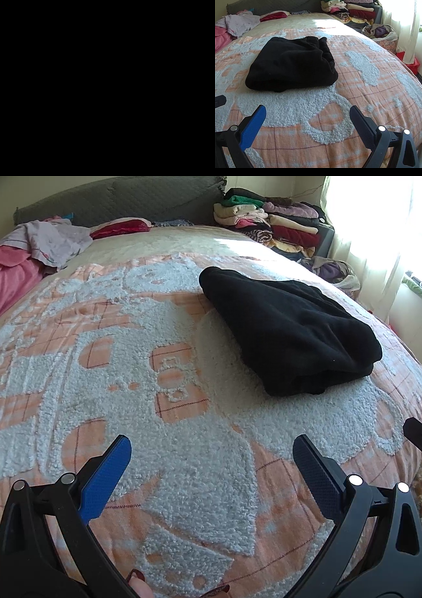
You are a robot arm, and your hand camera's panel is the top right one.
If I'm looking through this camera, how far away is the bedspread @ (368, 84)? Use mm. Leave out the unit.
231
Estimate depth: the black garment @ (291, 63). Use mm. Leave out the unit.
209
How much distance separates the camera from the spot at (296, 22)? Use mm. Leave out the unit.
865
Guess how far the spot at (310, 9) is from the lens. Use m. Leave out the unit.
1.612
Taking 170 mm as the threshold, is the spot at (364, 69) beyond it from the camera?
Yes
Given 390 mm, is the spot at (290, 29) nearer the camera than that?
No
